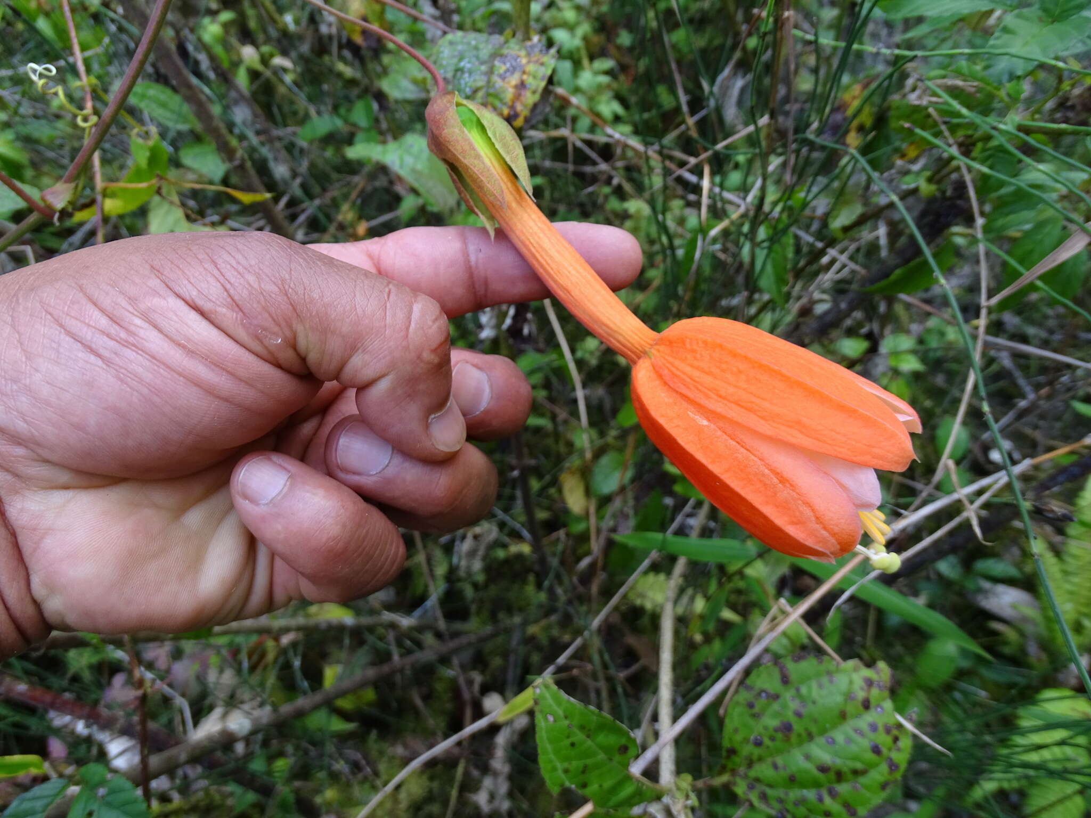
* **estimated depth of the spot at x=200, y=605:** 202 mm
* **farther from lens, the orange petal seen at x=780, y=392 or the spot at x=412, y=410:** the spot at x=412, y=410
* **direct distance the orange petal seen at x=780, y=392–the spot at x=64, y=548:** 182 mm
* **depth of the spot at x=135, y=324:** 162 mm
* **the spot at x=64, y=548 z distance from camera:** 184 mm
